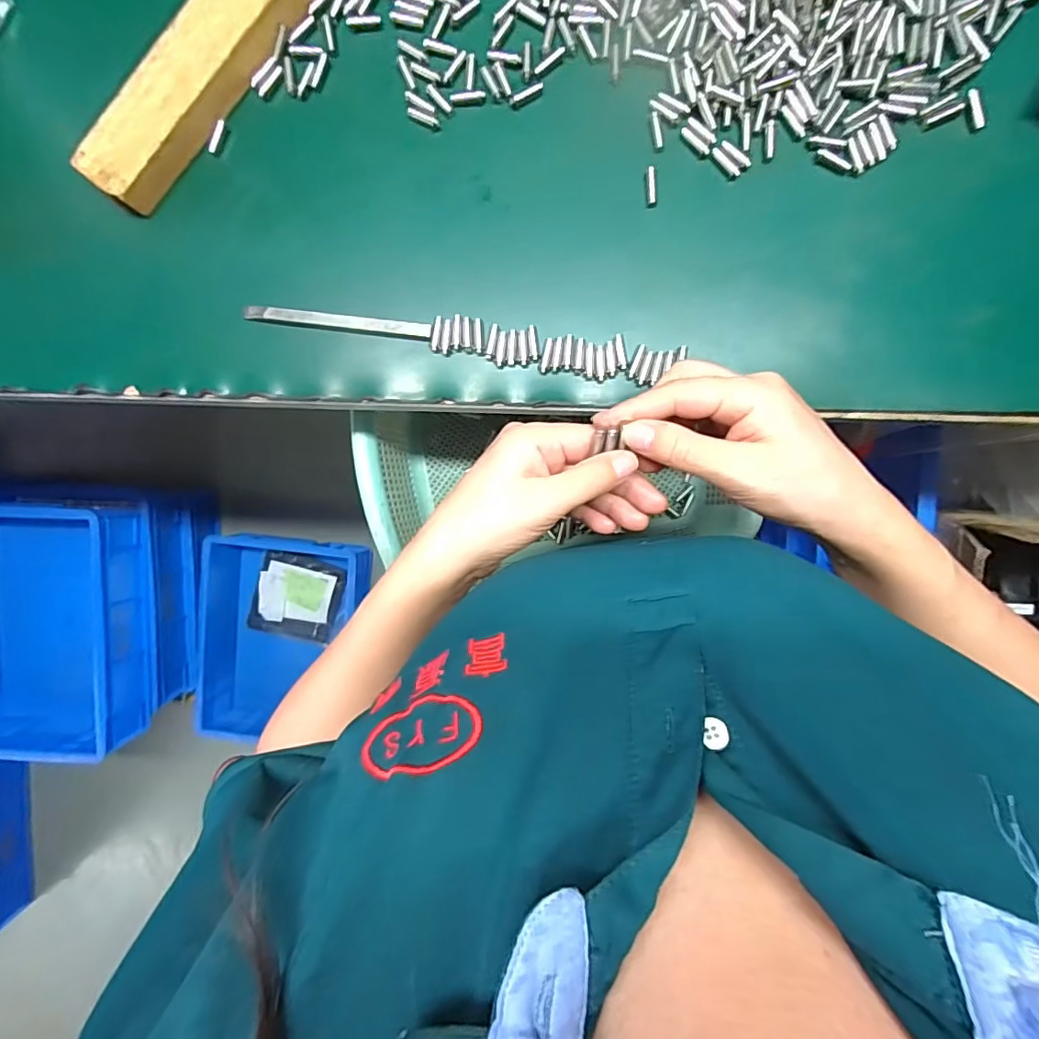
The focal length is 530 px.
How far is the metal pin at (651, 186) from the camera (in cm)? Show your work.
Opposite edges: (650, 165), (651, 208)
True size ≈ 2.6 cm
Size in pixels = √((651 − 650)² + (208 − 165)²) = 43 px
Distance = focal length × true size / size in pixels = 530 × 2.6 / 43 = 32.0 cm
